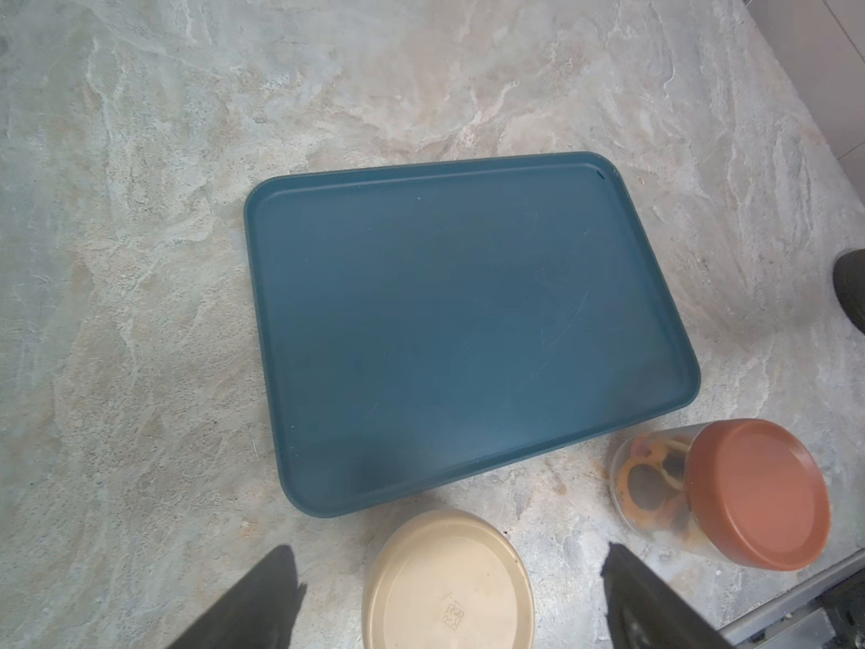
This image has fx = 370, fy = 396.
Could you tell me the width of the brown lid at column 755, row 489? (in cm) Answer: 9.3 cm
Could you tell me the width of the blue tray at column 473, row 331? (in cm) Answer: 26.7 cm
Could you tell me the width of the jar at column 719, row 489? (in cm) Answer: 8.5 cm
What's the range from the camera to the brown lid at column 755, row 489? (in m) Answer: 0.229 m
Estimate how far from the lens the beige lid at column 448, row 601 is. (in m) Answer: 0.165 m
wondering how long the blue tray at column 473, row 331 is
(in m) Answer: 0.375 m
